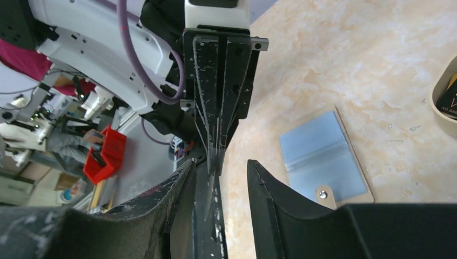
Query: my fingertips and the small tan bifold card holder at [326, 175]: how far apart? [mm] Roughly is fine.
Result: 224 mm
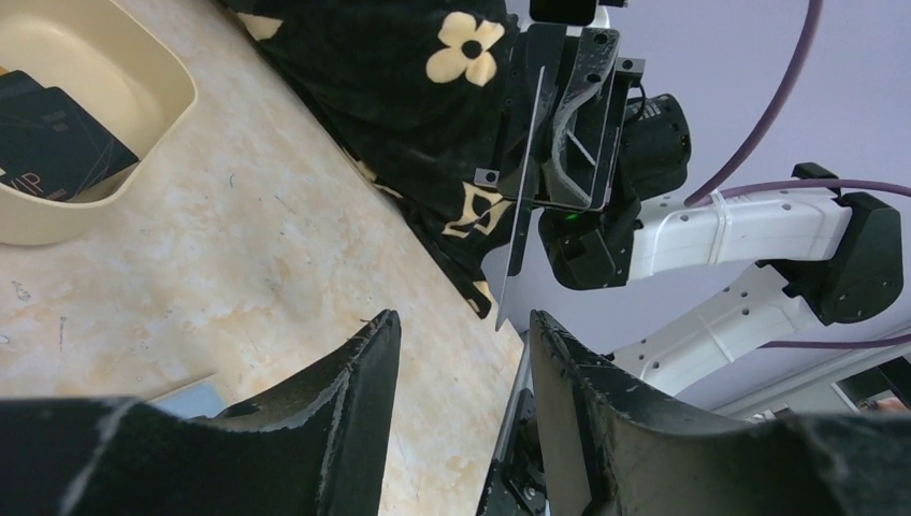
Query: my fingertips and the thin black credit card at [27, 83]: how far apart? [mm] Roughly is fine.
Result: 275 mm
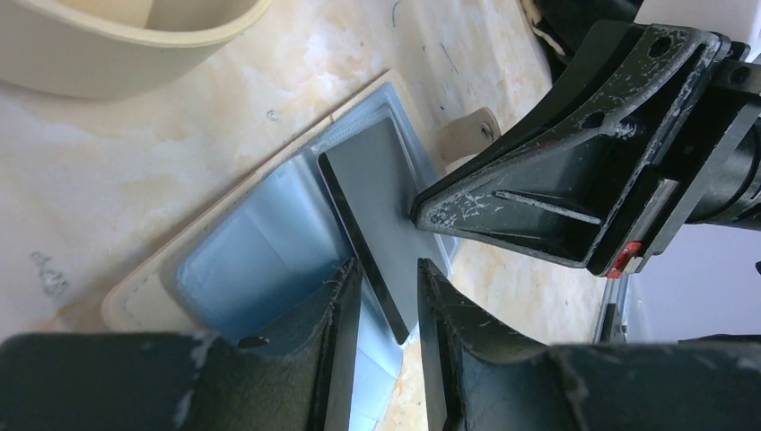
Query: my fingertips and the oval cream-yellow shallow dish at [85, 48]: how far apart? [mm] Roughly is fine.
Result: 109 mm
